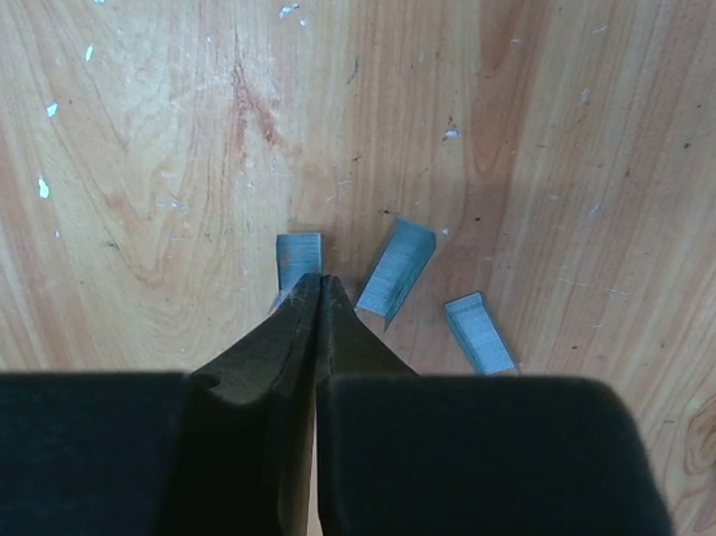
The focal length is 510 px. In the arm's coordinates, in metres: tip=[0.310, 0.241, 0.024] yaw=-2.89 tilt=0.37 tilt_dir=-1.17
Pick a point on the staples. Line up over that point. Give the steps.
Staples: at (298, 258)
Spot straight below the gripper: (323, 270)
Gap right in the image ≈ -0.007 m
Gap up in the image ≈ 0.007 m
Image right, in the arm's axes = (cos(yaw), sin(yaw)) = (cos(-2.89), sin(-2.89)) = (-0.969, -0.249)
Image up, in the arm's axes = (-sin(yaw), cos(yaw)) = (0.249, -0.969)
Move = gap right × image right + gap up × image up = -0.007 × (-0.969, -0.249) + 0.007 × (0.249, -0.969) = (0.009, -0.005) m
Target = tip + move = (0.310, 0.241) + (0.009, -0.005) = (0.319, 0.236) m
Length of the move = √(0.009² + (-0.005)²) = 0.010 m
Lined up already (within 0.02 m)? 0.010 < 0.02, so yes
